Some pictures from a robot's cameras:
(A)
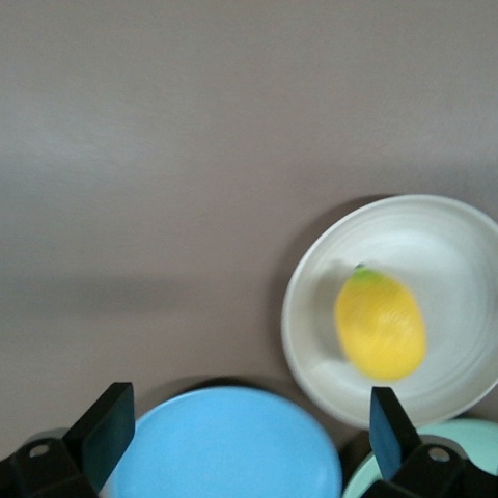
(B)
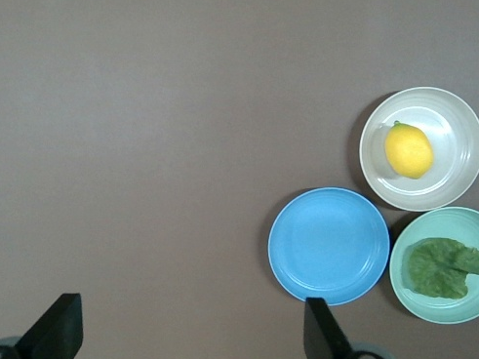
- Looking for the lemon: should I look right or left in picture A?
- right
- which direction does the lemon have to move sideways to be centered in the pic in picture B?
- left
